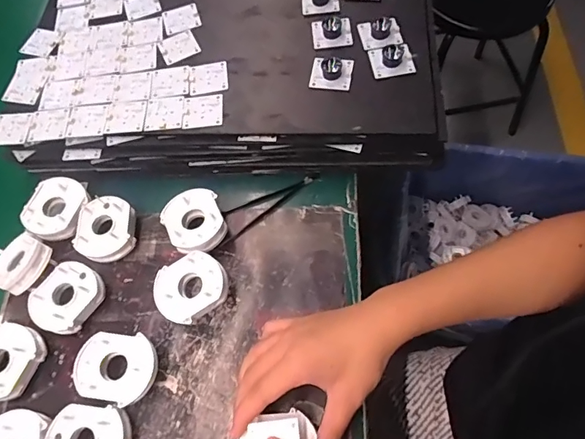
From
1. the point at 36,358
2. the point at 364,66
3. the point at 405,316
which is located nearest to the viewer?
the point at 405,316

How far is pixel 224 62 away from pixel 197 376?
34.3 cm

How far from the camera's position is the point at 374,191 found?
0.93m

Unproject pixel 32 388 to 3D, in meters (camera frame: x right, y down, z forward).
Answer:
(-0.262, 0.170, 0.442)

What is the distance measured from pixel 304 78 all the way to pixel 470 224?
84.3 centimetres

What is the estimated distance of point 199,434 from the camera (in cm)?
40.9

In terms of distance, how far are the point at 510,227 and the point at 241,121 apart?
97.4 cm

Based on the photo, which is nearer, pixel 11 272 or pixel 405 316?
pixel 405 316

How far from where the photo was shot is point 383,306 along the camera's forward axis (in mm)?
397

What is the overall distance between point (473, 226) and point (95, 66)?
3.243ft

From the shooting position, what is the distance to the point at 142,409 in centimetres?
42.3

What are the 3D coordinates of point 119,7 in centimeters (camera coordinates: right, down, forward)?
(-22.3, -27.3, 56.5)

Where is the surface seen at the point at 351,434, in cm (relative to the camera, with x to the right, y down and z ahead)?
(5.4, 19.6, 40.1)

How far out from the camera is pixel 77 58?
1.750 feet

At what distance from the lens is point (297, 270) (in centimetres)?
46.5

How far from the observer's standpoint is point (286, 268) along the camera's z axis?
18.45 inches

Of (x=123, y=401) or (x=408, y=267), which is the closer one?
(x=123, y=401)

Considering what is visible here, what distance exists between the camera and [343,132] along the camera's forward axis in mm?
450

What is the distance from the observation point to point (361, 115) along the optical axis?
455 millimetres

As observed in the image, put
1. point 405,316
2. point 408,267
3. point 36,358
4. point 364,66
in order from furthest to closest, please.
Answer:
point 408,267 > point 364,66 > point 36,358 > point 405,316

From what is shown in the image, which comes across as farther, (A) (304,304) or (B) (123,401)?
(A) (304,304)

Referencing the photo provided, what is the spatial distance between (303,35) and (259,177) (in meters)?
0.17

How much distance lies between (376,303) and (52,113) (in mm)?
416
